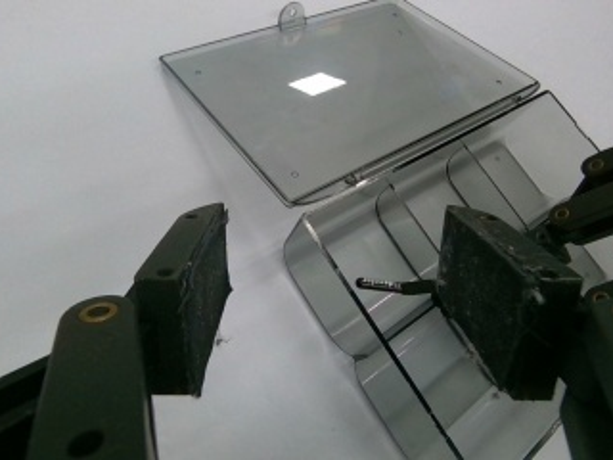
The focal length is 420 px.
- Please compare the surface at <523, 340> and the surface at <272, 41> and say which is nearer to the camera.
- The surface at <523, 340>.
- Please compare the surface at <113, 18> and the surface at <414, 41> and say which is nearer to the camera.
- The surface at <113, 18>.
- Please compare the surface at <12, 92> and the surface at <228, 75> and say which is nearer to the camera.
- The surface at <12, 92>.
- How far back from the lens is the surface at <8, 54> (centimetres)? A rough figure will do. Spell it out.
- Twenty centimetres.
